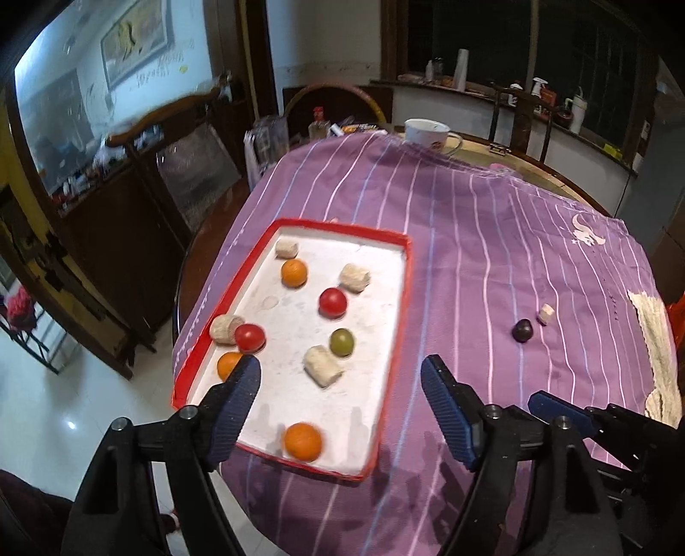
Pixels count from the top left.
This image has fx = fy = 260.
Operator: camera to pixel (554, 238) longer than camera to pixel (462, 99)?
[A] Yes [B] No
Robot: B
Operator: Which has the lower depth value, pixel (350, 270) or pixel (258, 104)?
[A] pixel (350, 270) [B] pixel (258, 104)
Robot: A
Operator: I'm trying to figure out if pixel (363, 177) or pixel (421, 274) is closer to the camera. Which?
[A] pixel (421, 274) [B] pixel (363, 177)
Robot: A
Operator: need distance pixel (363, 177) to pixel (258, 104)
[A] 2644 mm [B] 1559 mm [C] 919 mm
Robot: B
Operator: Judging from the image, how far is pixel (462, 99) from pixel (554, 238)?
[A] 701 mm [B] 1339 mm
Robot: B
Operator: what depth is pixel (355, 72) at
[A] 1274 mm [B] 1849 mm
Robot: A
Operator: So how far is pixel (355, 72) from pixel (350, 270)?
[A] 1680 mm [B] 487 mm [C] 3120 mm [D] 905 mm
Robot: A
